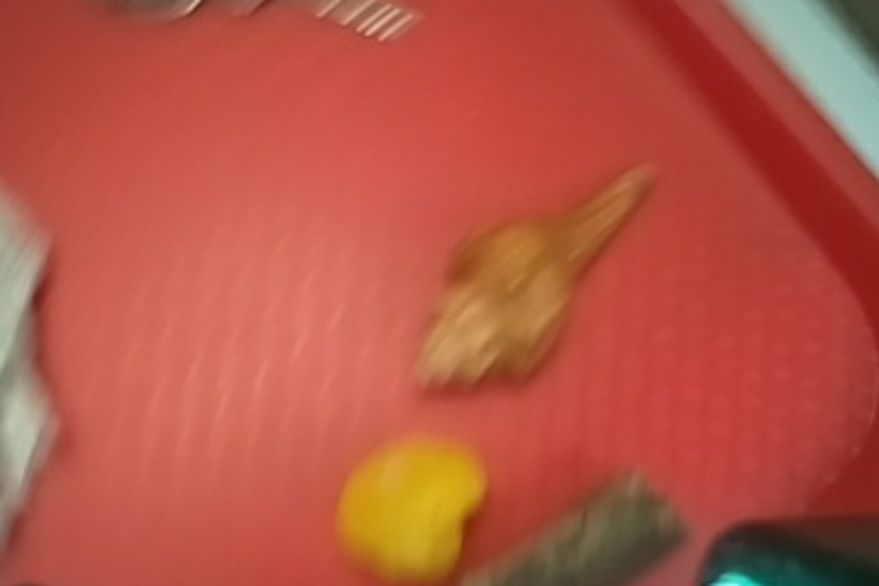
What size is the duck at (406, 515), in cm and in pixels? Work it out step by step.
Physical span: about 3.4 cm
Edges: (383, 579), (436, 436)
Apparent span = sqrt((436 - 383)^2 + (579 - 436)^2) = 153 px
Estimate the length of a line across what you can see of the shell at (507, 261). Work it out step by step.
Physical span: about 2.7 cm
Edges: (472, 239), (571, 300)
Apparent span = sqrt((571 - 472)^2 + (300 - 239)^2) = 116 px
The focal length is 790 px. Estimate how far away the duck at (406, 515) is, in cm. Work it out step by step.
Distance from the camera = focal length * physical span / apparent span = 790 * 3.4 / 153 = 17.6 cm
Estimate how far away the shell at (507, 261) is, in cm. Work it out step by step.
Distance from the camera = focal length * physical span / apparent span = 790 * 2.7 / 116 = 18.4 cm
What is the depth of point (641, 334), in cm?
20.7
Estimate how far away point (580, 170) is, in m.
0.213
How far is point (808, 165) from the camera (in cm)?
20.7
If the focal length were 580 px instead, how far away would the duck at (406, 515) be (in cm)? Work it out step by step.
Distance from the camera = focal length * physical span / apparent span = 580 * 3.4 / 153 = 12.9 cm
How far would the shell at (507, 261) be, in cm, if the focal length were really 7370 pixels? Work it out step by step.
Distance from the camera = focal length * physical span / apparent span = 7370 * 2.7 / 116 = 171.5 cm
